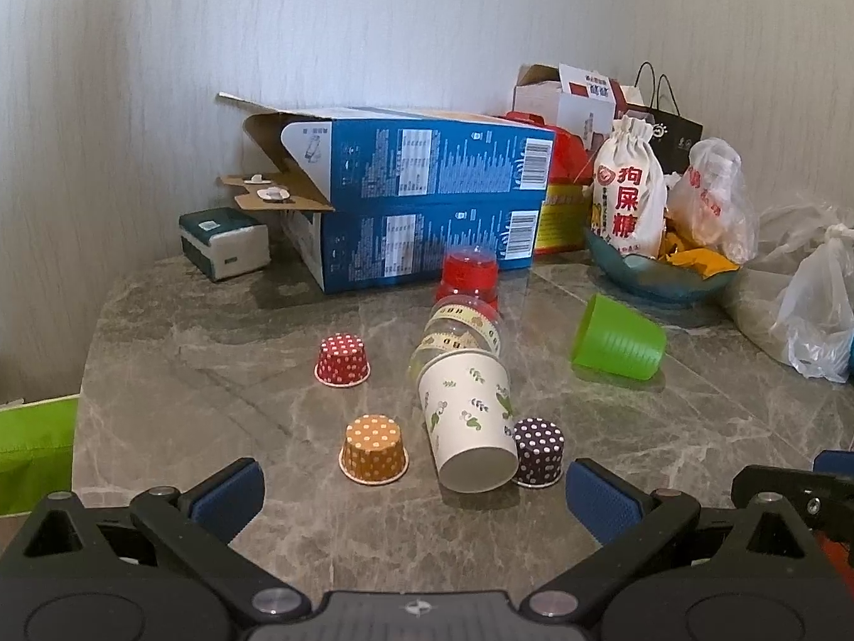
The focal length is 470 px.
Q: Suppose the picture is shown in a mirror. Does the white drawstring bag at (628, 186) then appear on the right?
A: no
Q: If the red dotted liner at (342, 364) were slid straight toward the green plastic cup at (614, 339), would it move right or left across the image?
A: right
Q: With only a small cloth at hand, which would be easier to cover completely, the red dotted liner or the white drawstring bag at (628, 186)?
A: the red dotted liner
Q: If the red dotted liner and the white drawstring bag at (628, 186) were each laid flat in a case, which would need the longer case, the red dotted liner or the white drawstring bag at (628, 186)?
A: the white drawstring bag
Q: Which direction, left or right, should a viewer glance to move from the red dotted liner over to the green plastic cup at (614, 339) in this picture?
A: right
